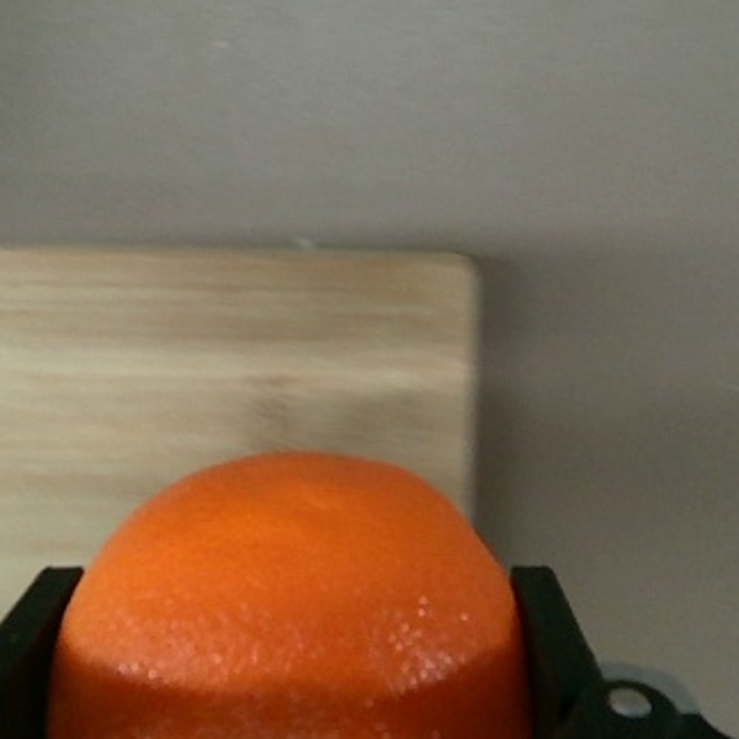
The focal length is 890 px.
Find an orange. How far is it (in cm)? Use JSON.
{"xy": [291, 630], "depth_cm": 12.6}
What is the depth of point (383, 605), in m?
0.130
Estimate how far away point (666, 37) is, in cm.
25.4
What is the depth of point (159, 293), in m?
0.253
